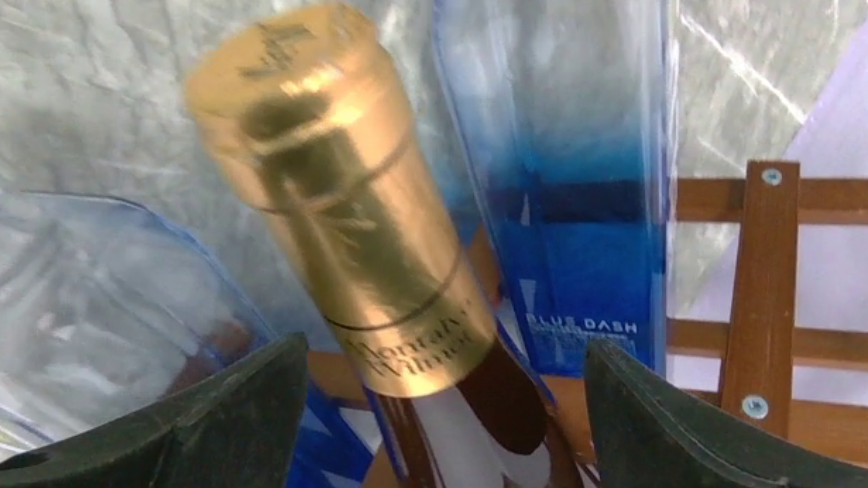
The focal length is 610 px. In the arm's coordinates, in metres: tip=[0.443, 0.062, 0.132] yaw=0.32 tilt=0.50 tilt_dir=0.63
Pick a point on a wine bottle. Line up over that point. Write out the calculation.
Wine bottle: at (294, 92)
Spot straight below the gripper: (441, 349)
Error right in the image: about -0.026 m
Error up in the image: about 0.080 m
Image right, in the arm's axes = (cos(yaw), sin(yaw)) = (cos(0.32), sin(0.32)) = (0.949, 0.315)
Image up, in the arm's axes = (-sin(yaw), cos(yaw)) = (-0.315, 0.949)
Move = error right * image right + error up * image up = -0.026 * (0.949, 0.315) + 0.080 * (-0.315, 0.949) = (-0.050, 0.068) m
New position = tip + move = (0.443, 0.062) + (-0.050, 0.068) = (0.393, 0.130) m
Distance to move = sqrt((-0.050)^2 + 0.068^2) = 0.084 m
Lined up to begin with (within 0.02 m)? 0.084 >= 0.02, so no
